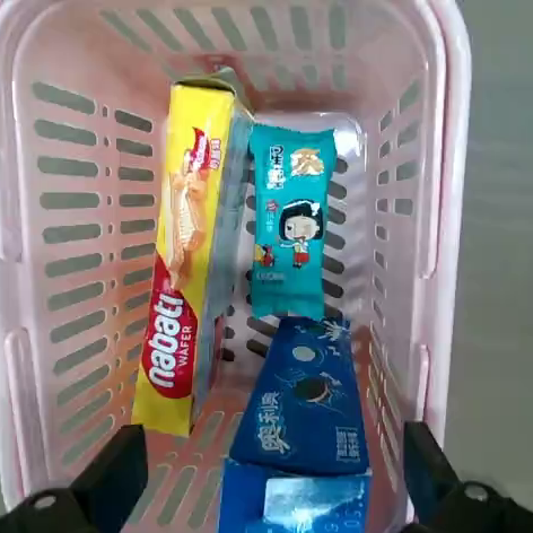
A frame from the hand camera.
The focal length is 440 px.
If the true camera distance of the teal packet located at x=295, y=160 were mistakenly recorded as the distance of the blue pack located at x=297, y=473, would the recorded value for the blue pack located at x=297, y=473 be too high or too low? Format: JSON
=> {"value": "too high"}
After rotating the image 360 degrees, does the teal packet located at x=295, y=160 appear to the left of the yellow pack located at x=209, y=123? Format: JSON
=> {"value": "no"}
With y growing downward, would a filter keeping objects whose y is smaller than the y of the teal packet located at x=295, y=160 keep the blue pack located at x=297, y=473? Format: JSON
=> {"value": "no"}
